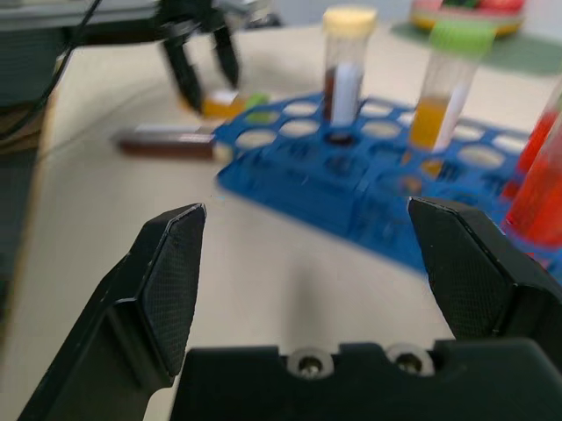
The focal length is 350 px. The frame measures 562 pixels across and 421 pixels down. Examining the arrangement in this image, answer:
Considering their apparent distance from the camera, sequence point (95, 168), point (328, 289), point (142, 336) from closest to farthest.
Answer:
point (142, 336) → point (328, 289) → point (95, 168)

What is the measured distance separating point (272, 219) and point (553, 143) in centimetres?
15.6

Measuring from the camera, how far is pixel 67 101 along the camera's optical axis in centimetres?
40.3

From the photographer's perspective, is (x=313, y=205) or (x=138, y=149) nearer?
(x=313, y=205)

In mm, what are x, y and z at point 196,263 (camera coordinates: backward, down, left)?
(-90, 14, 21)

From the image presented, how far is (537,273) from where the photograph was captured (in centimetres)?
6.2

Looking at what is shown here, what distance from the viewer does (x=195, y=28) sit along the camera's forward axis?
326 millimetres

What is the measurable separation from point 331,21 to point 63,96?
13.79 inches

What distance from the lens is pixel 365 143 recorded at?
0.244 metres

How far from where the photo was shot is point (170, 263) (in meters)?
0.073

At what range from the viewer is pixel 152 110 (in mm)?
372

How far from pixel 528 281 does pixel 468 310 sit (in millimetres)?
16

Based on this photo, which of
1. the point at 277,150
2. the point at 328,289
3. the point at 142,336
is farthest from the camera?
the point at 277,150

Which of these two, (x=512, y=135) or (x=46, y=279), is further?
(x=512, y=135)

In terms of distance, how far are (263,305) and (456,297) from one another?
0.392 feet

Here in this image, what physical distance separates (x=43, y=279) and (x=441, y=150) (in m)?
0.266

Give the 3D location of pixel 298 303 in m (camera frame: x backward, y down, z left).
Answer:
(-0.184, 0.050, -0.011)

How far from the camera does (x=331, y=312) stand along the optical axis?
0.587 ft

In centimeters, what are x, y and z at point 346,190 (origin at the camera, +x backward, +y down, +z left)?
(-20.3, -1.2, -4.1)

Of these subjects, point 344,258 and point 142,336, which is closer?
point 142,336

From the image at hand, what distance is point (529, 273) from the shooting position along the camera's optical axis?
2.43 inches

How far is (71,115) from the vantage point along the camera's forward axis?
1.222 ft

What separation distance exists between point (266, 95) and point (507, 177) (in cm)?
26.8
